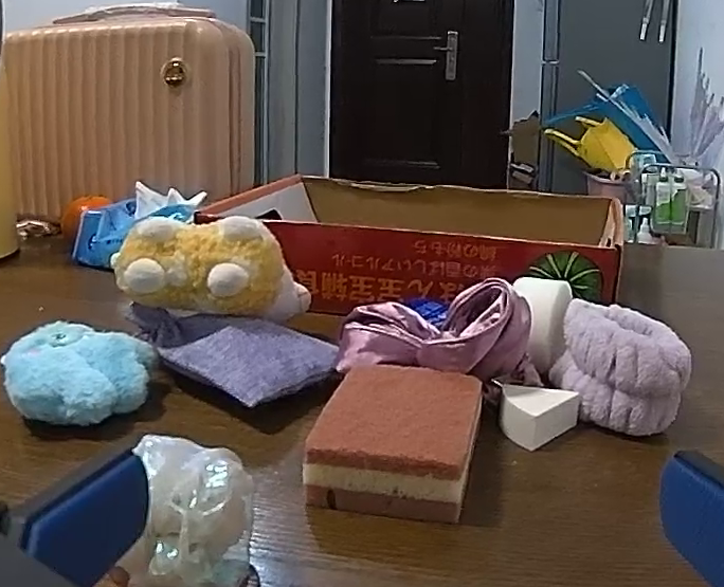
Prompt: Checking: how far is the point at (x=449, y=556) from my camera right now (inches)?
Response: 12.0 in.

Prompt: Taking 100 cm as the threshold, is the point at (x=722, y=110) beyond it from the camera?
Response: Yes.

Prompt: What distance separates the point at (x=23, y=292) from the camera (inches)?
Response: 25.3 in.

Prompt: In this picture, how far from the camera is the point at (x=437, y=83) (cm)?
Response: 491.2 cm.

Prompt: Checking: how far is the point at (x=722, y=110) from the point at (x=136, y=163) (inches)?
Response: 75.5 in.

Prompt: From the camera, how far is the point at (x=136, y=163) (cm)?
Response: 81.8 cm.

